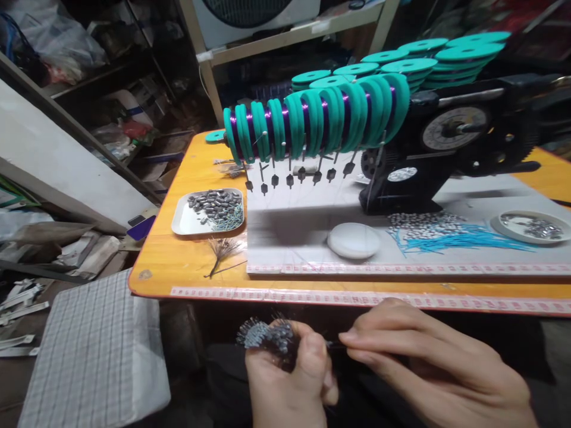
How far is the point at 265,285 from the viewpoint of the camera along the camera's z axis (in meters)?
0.257

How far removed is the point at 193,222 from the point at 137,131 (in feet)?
3.515

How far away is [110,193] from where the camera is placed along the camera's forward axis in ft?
2.276

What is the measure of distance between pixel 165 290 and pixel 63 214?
85.7 cm

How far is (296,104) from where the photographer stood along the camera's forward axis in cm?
18.3

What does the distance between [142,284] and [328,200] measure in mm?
349

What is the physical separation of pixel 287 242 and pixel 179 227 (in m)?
0.196

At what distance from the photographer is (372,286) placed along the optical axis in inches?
10.56

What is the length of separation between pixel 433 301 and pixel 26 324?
107.4cm

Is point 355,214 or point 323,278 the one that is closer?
point 323,278

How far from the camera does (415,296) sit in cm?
27.2

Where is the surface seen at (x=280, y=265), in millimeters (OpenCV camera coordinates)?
(-10, 91, 264)

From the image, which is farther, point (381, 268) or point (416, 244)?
point (416, 244)

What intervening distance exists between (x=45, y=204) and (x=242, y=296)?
98.3 centimetres

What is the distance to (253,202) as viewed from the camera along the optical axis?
0.343 metres

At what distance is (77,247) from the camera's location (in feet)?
1.959

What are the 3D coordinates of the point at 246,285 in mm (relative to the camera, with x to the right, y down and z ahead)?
(-54, 130, 258)

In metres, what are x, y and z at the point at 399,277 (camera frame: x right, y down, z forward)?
(0.123, 0.097, 0.272)

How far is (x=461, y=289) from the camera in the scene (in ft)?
0.922

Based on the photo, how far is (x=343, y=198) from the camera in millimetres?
355
